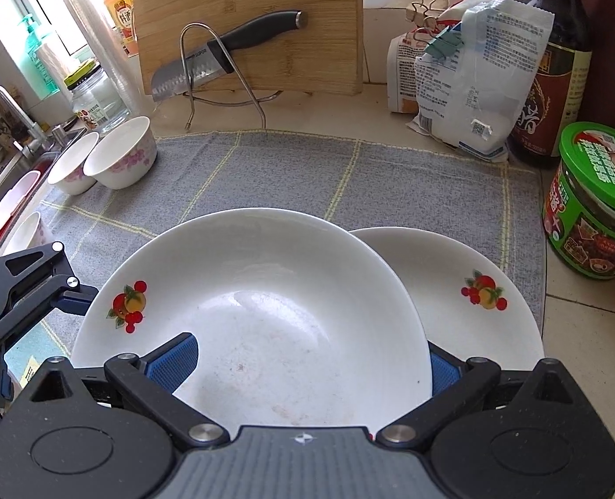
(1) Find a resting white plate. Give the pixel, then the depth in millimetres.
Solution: <468, 295>, 182 millimeters
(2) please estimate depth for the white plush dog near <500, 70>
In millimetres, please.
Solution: not in the image
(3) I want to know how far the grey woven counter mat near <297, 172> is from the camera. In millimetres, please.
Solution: 311 millimeters
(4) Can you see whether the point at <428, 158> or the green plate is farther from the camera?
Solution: green plate not visible
